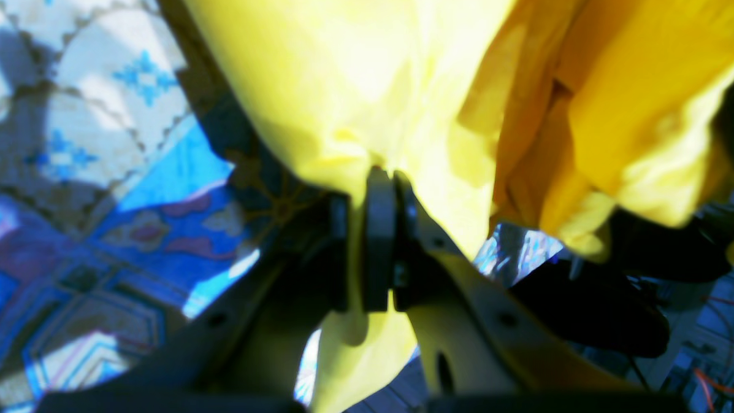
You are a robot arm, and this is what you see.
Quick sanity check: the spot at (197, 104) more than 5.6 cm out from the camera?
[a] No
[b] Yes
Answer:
[b]
